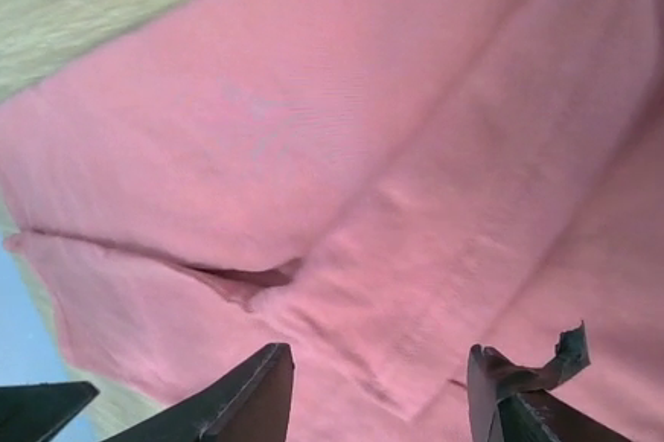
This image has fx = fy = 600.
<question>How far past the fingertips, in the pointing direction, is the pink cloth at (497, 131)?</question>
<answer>around 6 cm</answer>
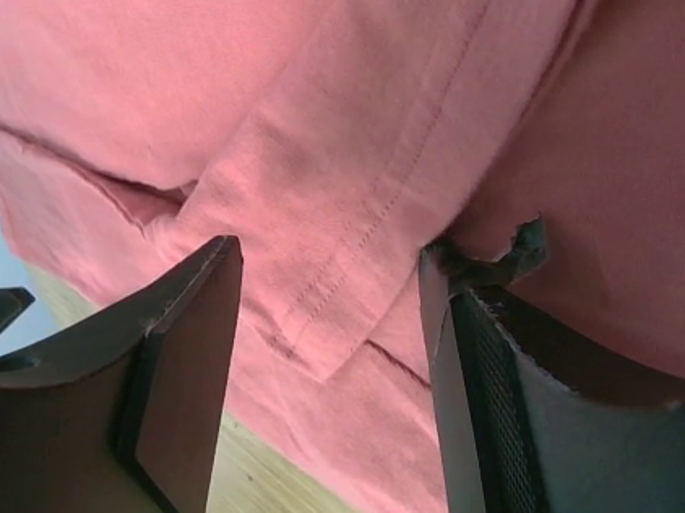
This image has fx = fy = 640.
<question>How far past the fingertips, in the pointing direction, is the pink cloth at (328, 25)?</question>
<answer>around 3 cm</answer>
